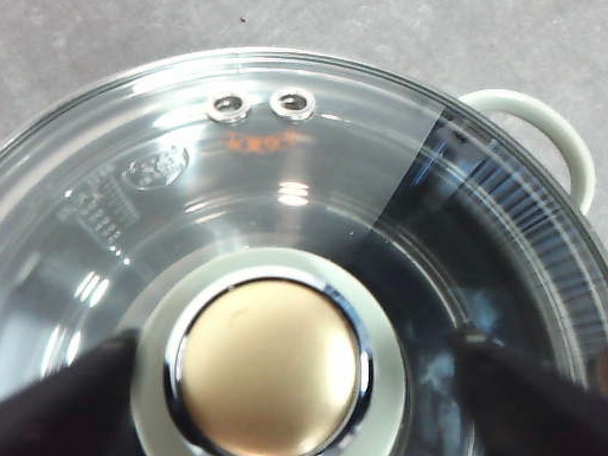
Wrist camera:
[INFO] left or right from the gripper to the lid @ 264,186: left
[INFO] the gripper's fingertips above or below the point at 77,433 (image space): above
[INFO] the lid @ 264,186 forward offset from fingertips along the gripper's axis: 0.10m
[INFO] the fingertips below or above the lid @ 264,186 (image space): below
